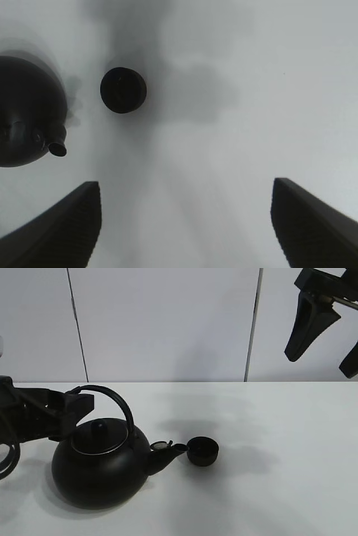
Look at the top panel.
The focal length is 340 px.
How much is the width of the teacup near 124,90 (m)? Roughly is fine. Tell me briefly. Answer: The estimated width of the teacup near 124,90 is 0.05 m.
So how far away from us is the teacup near 124,90 in this picture (m)? Roughly is fine. Use a full sentence. Answer: As far as I can tell, the teacup near 124,90 is 0.33 m from the camera.
